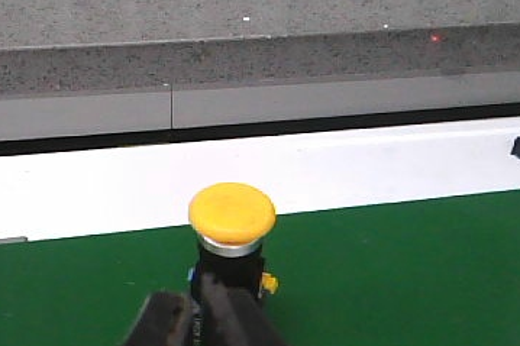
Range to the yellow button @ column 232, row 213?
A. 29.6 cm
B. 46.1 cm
A
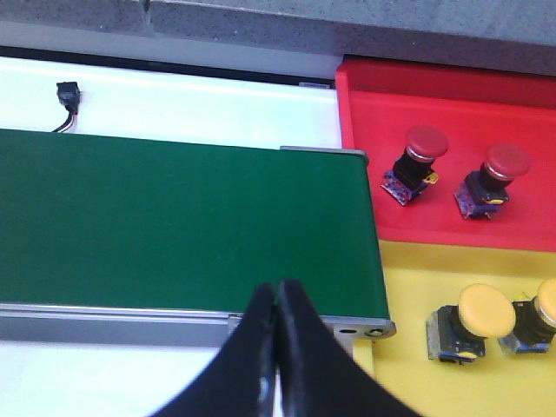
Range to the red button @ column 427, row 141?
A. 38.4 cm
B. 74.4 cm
A
